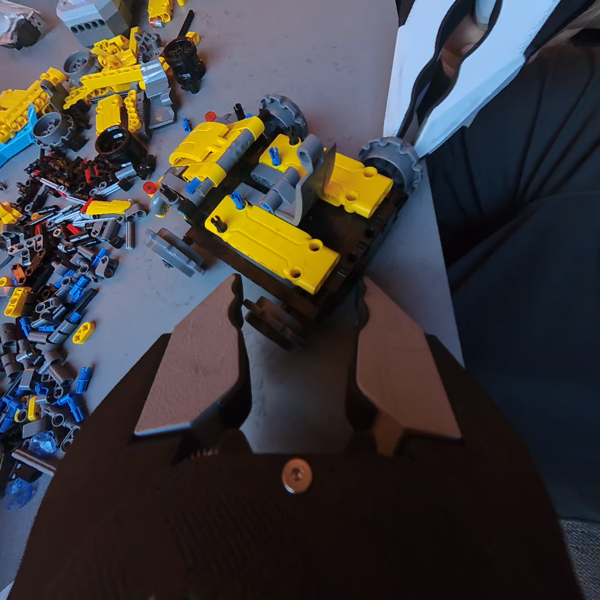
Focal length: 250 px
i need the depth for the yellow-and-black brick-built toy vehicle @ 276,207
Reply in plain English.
In this image, the depth of the yellow-and-black brick-built toy vehicle @ 276,207 is roughly 4.8 in.
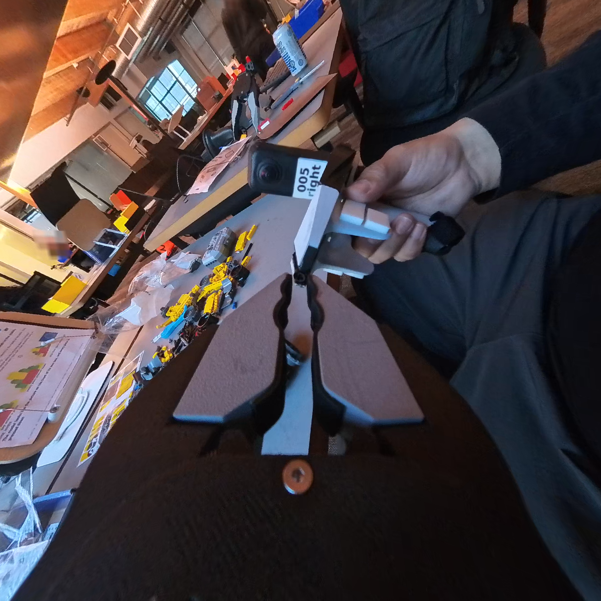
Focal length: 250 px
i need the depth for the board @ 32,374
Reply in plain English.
In this image, the depth of the board @ 32,374 is roughly 20.5 in.
